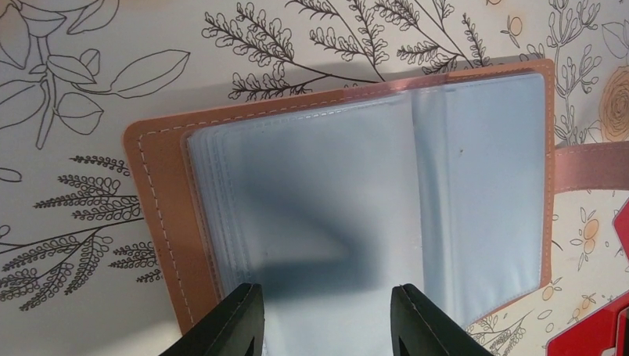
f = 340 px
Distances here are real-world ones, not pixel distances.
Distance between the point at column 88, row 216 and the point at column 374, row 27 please roughly 9.7cm
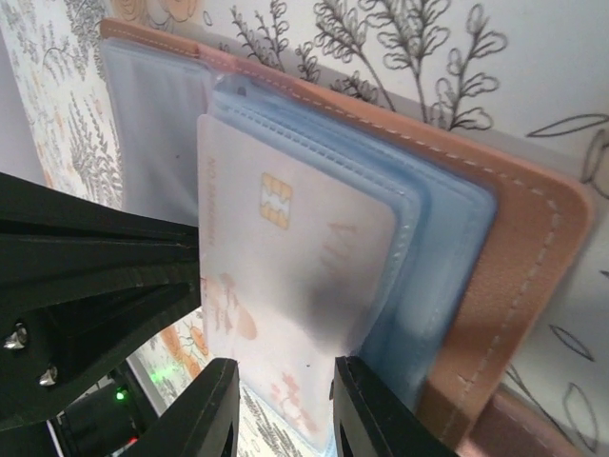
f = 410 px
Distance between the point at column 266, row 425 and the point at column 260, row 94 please roughly 13.9cm
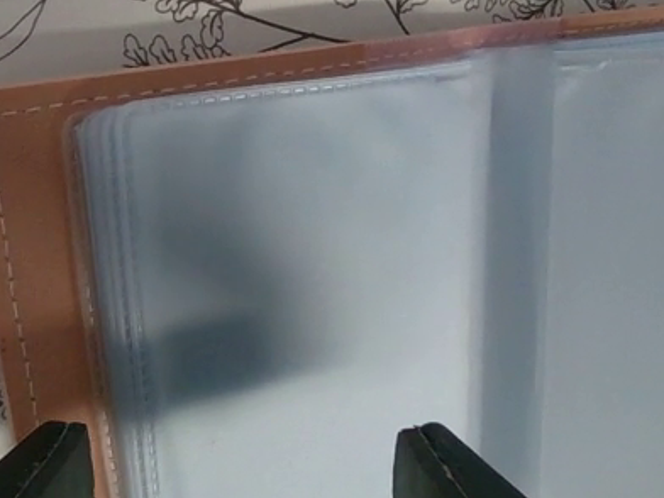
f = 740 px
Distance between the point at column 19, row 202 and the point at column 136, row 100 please roughly 2.1cm
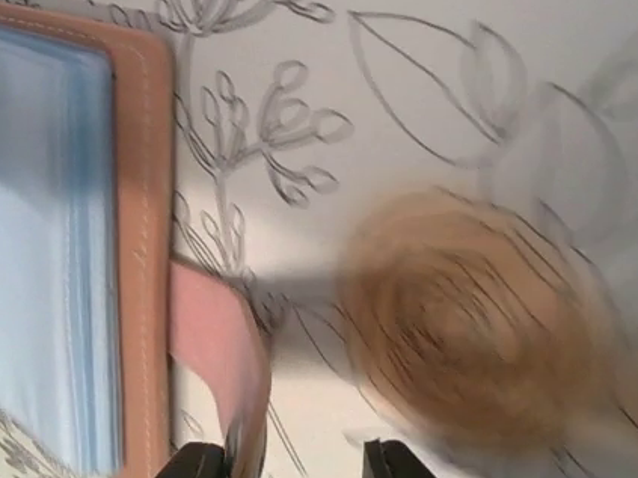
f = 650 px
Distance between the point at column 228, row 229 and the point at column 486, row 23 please roughly 5.5cm
